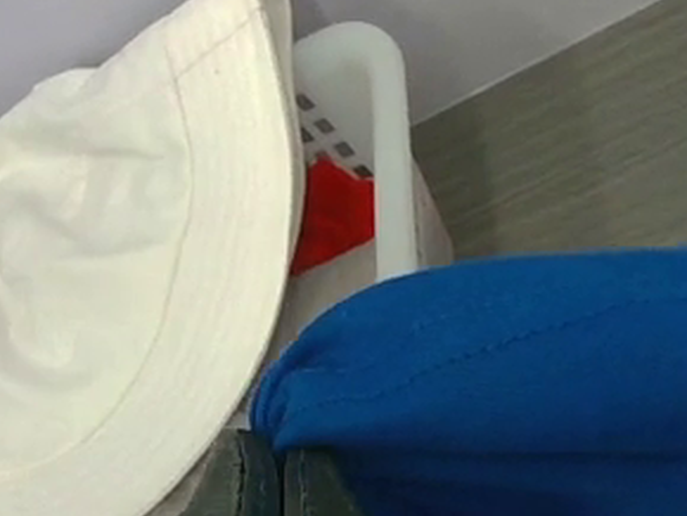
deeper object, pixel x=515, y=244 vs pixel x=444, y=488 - pixel x=515, y=244
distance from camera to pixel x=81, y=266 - 38 cm
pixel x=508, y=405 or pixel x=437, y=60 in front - pixel x=508, y=405
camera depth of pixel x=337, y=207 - 39 cm
